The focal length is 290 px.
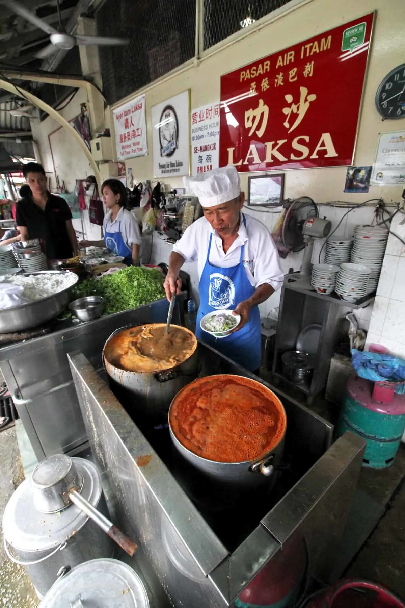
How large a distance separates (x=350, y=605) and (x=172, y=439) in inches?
40.0

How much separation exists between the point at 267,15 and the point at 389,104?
1654 mm

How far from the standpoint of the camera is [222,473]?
0.91 meters

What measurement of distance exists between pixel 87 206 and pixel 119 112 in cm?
297

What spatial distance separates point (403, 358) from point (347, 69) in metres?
2.50

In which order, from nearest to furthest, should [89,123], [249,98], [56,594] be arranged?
1. [56,594]
2. [249,98]
3. [89,123]

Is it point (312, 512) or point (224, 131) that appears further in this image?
point (224, 131)

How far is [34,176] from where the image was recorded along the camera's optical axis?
10.7ft

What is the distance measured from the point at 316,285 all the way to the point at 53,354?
7.40ft

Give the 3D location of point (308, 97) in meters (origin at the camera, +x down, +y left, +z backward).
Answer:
(-1.94, -1.00, -2.74)

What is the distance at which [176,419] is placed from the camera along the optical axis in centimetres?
109

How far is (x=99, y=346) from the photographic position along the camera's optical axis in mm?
2047

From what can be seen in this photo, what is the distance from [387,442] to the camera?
7.73 feet

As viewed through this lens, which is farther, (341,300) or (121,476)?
(341,300)

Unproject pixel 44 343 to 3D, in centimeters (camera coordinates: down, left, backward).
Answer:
(25, 98, -181)

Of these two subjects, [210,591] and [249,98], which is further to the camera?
[249,98]

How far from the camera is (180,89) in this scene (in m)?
4.18

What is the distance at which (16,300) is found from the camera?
1680 mm

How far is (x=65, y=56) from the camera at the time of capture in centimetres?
690

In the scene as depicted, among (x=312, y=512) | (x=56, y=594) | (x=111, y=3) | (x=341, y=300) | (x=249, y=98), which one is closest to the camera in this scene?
(x=312, y=512)

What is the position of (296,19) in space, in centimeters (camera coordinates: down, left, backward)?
(-261, -86, -267)

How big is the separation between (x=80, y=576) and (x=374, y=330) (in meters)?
2.67

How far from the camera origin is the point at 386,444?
2361 mm
